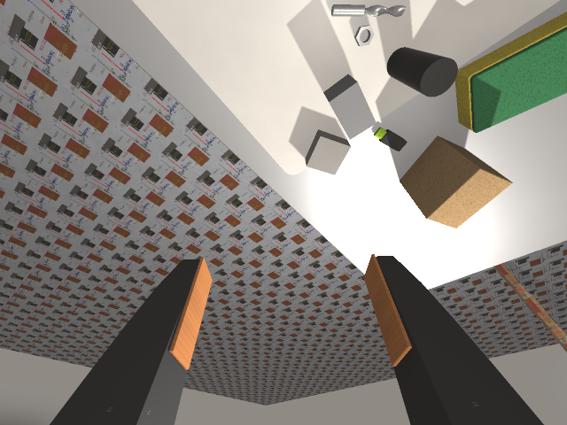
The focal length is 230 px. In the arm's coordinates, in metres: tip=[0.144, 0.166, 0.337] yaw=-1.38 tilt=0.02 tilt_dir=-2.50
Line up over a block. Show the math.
Block: at (350, 106)
Spot straight below the gripper: (281, 103)
Gap right in the image ≈ 0.074 m
Gap up in the image ≈ 0.006 m
Image right, in the arm's axes = (cos(yaw), sin(yaw)) = (cos(-1.38), sin(-1.38)) = (0.190, -0.982)
Image up, in the arm's axes = (-sin(yaw), cos(yaw)) = (0.982, 0.190)
Move = gap right · image right + gap up · image up = 0.074 · (0.190, -0.982) + 0.006 · (0.982, 0.190) = (0.020, -0.072) m
Goal = tip + move = (0.144, 0.166) + (0.020, -0.072) = (0.164, 0.094) m
Length of the move = √(0.020² + (-0.072)²) = 0.075 m
Lined up before the move (within 0.02 m)? 0.075 ≥ 0.02, so no
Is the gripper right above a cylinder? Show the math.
Cylinder: at (423, 71)
Spot straight below the gripper: (281, 103)
Gap right in the image ≈ 0.121 m
Gap up in the image ≈ 0.044 m
Image right, in the arm's axes = (cos(yaw), sin(yaw)) = (cos(-1.38), sin(-1.38)) = (0.190, -0.982)
Image up, in the arm's axes = (-sin(yaw), cos(yaw)) = (0.982, 0.190)
Move = gap right · image right + gap up · image up = 0.121 · (0.190, -0.982) + 0.044 · (0.982, 0.190) = (0.066, -0.110) m
Goal = tip + move = (0.144, 0.166) + (0.066, -0.110) = (0.210, 0.056) m
Length of the move = √(0.066² + (-0.110)²) = 0.128 m
Lined up (within 0.02 m)? 0.128 ≥ 0.02, so no
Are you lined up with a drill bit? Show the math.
Drill bit: at (363, 10)
Spot straight below the gripper: (281, 103)
Gap right in the image ≈ 0.082 m
Gap up in the image ≈ 0.085 m
Image right, in the arm's axes = (cos(yaw), sin(yaw)) = (cos(-1.38), sin(-1.38)) = (0.190, -0.982)
Image up, in the arm's axes = (-sin(yaw), cos(yaw)) = (0.982, 0.190)
Move = gap right · image right + gap up · image up = 0.082 · (0.190, -0.982) + 0.085 · (0.982, 0.190) = (0.099, -0.064) m
Goal = tip + move = (0.144, 0.166) + (0.099, -0.064) = (0.243, 0.102) m
Length of the move = √(0.099² + (-0.064)²) = 0.118 m
Lined up (within 0.02 m)? 0.118 ≥ 0.02, so no
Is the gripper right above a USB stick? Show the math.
USB stick: at (390, 139)
Spot straight below the gripper: (281, 103)
Gap right in the image ≈ 0.145 m
Gap up in the image ≈ -0.047 m
Image right, in the arm's axes = (cos(yaw), sin(yaw)) = (cos(-1.38), sin(-1.38)) = (0.190, -0.982)
Image up, in the arm's axes = (-sin(yaw), cos(yaw)) = (0.982, 0.190)
Move = gap right · image right + gap up · image up = 0.145 · (0.190, -0.982) + (-0.047) · (0.982, 0.190) = (-0.019, -0.151) m
Goal = tip + move = (0.144, 0.166) + (-0.019, -0.151) = (0.125, 0.015) m
Length of the move = √((-0.019)² + (-0.151)²) = 0.152 m
Lined up (within 0.02 m)? 0.152 ≥ 0.02, so no
